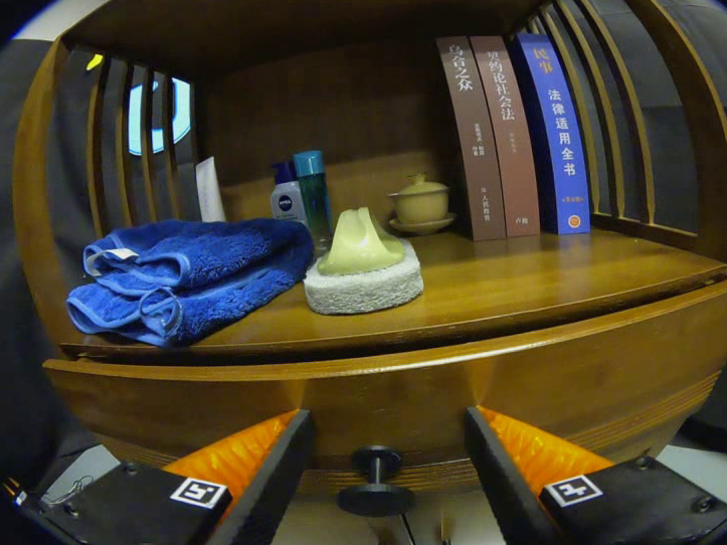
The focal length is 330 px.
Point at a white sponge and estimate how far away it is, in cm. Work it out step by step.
Pixel: (364, 292)
Edges: (306, 298), (420, 266)
Size in the image = √((420 - 306)² + (298 - 266)²) = 118 px
Real size ≈ 6.8 cm
Depth = focal length × real size / size in the image = 330 × 6.8 / 118 = 19.0 cm
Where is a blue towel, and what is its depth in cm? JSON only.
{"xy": [185, 275], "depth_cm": 17.1}
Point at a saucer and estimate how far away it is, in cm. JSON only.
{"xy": [430, 226], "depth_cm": 38.9}
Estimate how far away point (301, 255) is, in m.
0.284
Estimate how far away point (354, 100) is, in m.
0.418
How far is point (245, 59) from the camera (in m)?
0.360
